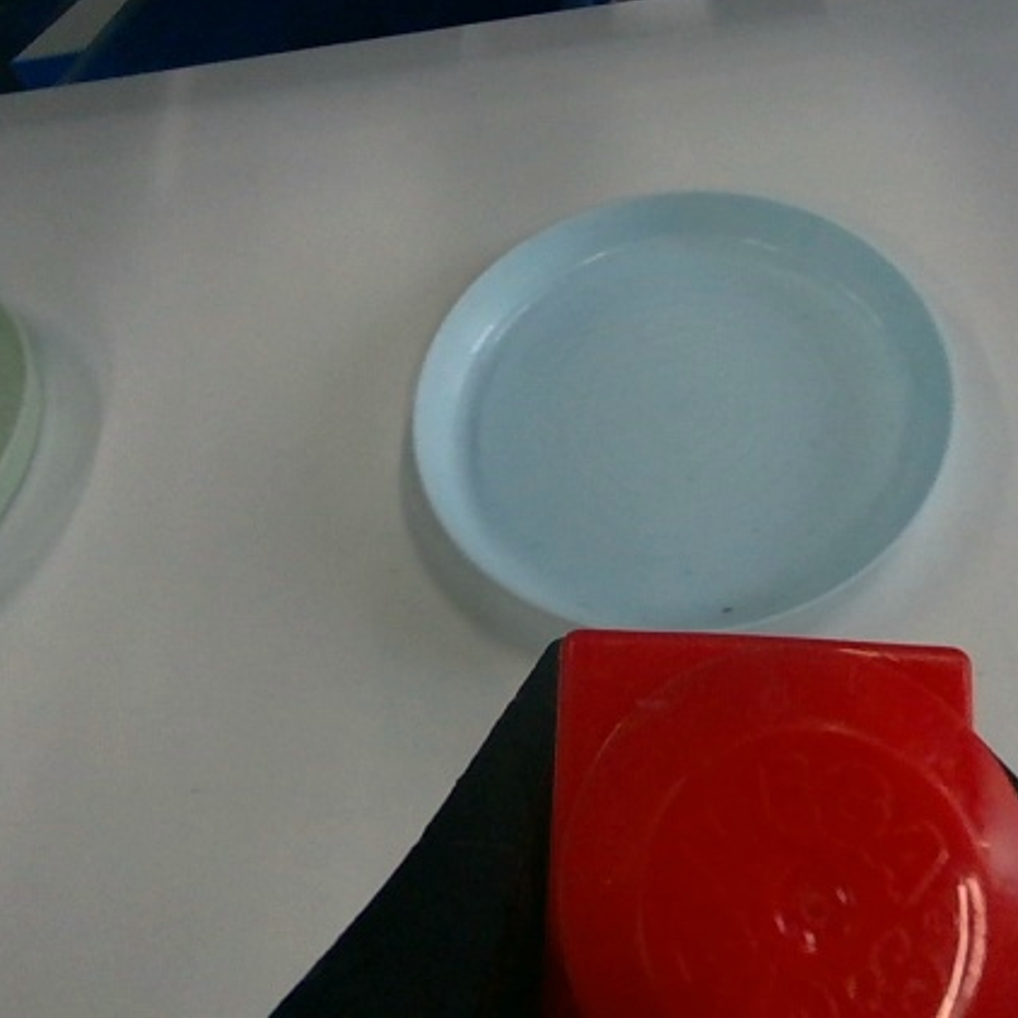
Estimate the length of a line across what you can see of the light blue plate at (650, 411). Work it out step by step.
Physical size ≈ 18.4 cm
Opposite edges: (414, 423), (954, 397)
Size in pixels = sqrt((954 - 414)^2 + (423 - 397)^2) = 541 px
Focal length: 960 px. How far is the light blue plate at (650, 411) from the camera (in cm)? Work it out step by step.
Depth = focal length * physical size / size in pixels = 960 * 18.4 / 541 = 32.7 cm
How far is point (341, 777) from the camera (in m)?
0.29
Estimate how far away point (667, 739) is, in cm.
6.7
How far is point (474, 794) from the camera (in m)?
0.07
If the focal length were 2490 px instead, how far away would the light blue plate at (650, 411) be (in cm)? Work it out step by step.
Depth = focal length * physical size / size in pixels = 2490 * 18.4 / 541 = 84.7 cm
